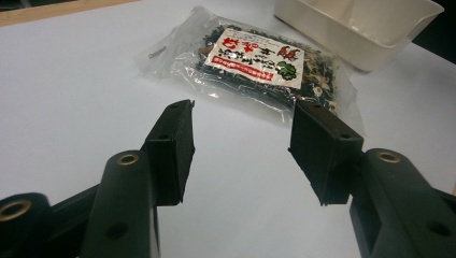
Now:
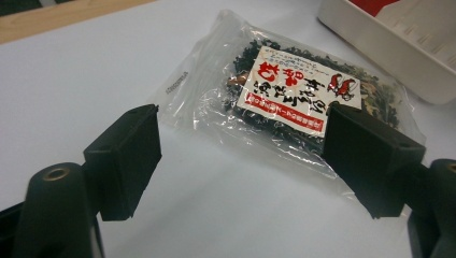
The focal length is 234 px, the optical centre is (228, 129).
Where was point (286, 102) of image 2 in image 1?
[244, 62]
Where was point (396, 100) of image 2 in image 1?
[334, 65]
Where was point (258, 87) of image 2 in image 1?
[222, 52]
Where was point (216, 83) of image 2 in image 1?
[189, 50]
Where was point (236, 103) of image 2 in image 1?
[204, 62]
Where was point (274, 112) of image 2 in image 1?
[235, 68]
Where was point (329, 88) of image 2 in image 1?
[279, 54]
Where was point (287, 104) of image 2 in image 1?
[245, 63]
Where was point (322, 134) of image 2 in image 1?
[272, 82]
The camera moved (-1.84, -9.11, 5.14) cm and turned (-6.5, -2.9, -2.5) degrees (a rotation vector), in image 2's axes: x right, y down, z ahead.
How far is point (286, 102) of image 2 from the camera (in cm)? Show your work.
Match in image 1: (244, 62)
Lens distortion: small
With the camera's turn undone = (244, 62) rotated by (6.5, 2.9, 2.5) degrees = (260, 33)
Parallax in y = 33 - 102 = -69 px
Pixels from centre = 33 - 129 = -96 px
Depth = (focal length * move down - pixels from centre * move ahead) / parallax = (234 * (-9.11) - (-96) * 5.14) / (-69) = (-2131.74 - (-493.44)) / (-69) = -1638.3 / (-69) = 23.7 cm
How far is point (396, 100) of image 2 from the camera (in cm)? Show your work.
Match in image 1: (334, 65)
Lens distortion: small
With the camera's turn undone = (334, 65) rotated by (6.5, 2.9, 2.5) degrees = (357, 39)
Parallax in y = 39 - 100 = -61 px
Pixels from centre = 39 - 129 = -90 px
Depth = (focal length * move down - pixels from centre * move ahead) / parallax = (234 * (-9.11) - (-90) * 5.14) / (-61) = (-2131.74 - (-462.6)) / (-61) = -1669.14 / (-61) = 27.4 cm
